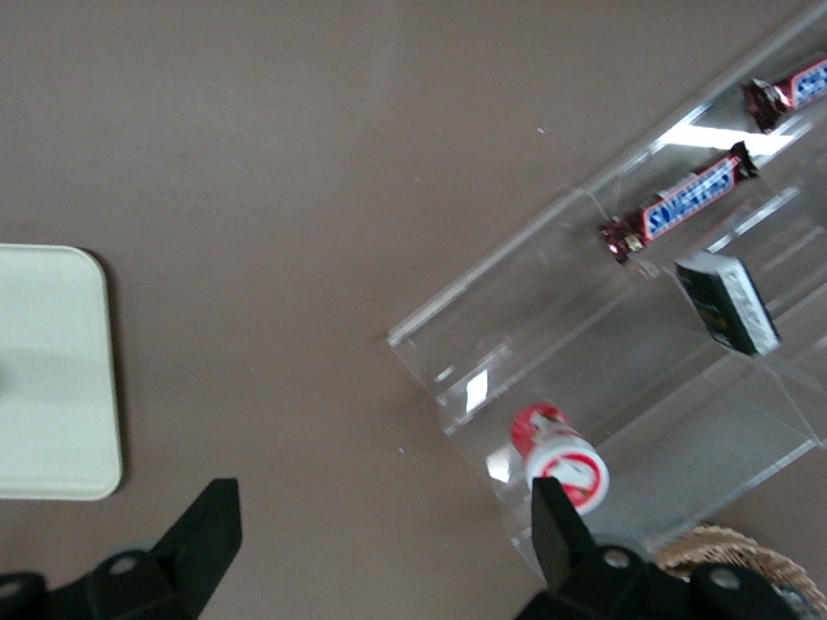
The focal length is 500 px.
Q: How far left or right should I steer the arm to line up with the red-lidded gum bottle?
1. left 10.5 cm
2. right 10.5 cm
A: 2. right 10.5 cm
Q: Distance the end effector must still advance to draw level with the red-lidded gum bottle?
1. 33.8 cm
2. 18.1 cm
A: 2. 18.1 cm
